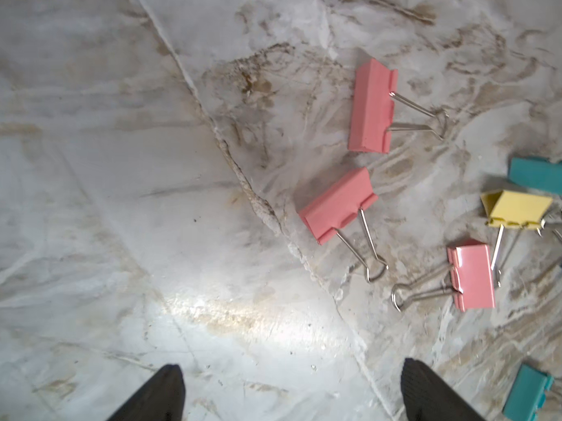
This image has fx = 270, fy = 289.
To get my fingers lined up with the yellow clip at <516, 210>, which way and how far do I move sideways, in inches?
Right: 6.9 in.

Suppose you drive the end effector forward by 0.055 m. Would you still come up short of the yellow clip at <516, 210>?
Yes.

